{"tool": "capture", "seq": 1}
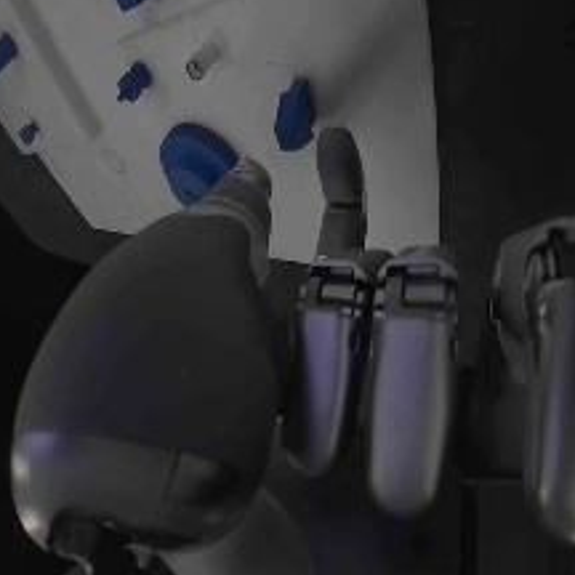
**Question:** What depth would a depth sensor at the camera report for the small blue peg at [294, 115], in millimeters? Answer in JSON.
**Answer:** {"value_mm": 138}

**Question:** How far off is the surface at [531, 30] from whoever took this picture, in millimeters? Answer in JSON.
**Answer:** {"value_mm": 99}

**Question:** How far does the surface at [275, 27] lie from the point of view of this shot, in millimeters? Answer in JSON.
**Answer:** {"value_mm": 131}

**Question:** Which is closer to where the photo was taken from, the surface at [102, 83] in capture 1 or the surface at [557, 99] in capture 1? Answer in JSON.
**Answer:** {"value": "surface at [557, 99] in capture 1"}

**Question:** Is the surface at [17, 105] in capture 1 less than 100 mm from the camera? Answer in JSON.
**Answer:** {"value": false}

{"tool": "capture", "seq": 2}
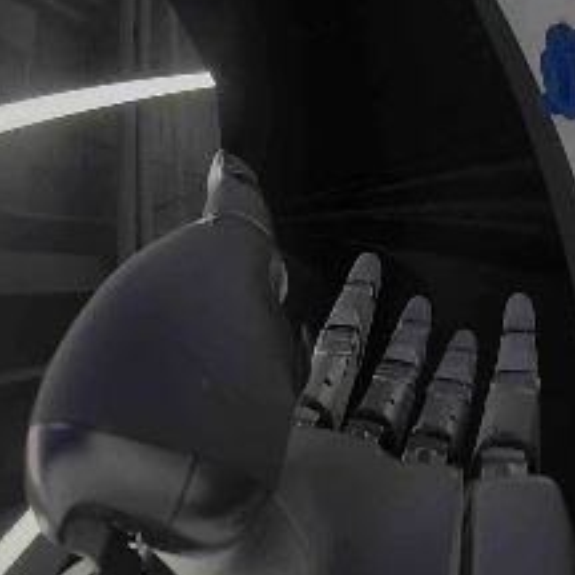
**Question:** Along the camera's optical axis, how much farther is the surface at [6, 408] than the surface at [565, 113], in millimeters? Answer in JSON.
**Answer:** {"value_mm": 1607}

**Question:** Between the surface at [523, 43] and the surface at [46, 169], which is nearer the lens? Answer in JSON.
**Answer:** {"value": "surface at [523, 43]"}

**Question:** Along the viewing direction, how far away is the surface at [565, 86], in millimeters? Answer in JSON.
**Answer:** {"value_mm": 194}

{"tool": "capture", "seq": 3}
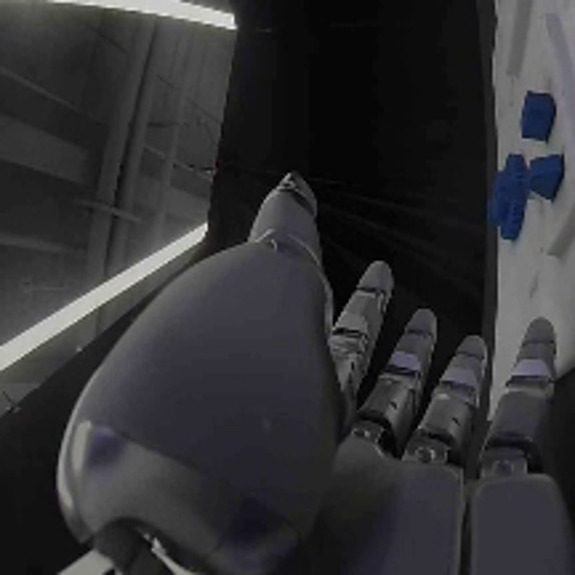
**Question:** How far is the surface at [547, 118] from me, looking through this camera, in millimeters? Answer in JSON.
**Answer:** {"value_mm": 163}

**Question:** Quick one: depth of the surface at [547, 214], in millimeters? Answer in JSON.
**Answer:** {"value_mm": 171}

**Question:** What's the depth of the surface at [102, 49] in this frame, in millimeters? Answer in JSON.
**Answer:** {"value_mm": 2104}

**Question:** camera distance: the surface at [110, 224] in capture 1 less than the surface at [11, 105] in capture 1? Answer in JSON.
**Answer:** {"value": false}

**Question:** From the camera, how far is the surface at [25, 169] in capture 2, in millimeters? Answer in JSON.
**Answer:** {"value_mm": 1879}

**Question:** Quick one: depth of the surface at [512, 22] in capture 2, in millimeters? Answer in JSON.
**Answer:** {"value_mm": 297}

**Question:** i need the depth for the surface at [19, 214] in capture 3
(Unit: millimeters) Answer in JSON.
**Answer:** {"value_mm": 1980}

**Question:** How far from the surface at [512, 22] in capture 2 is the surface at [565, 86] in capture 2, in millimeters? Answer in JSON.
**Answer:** {"value_mm": 157}

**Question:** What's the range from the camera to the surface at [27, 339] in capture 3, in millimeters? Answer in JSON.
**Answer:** {"value_mm": 1483}

